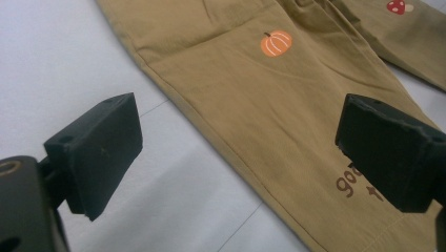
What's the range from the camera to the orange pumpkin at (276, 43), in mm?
It's 192 millimetres away.
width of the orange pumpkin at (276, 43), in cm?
Somewhere near 2.6 centimetres.
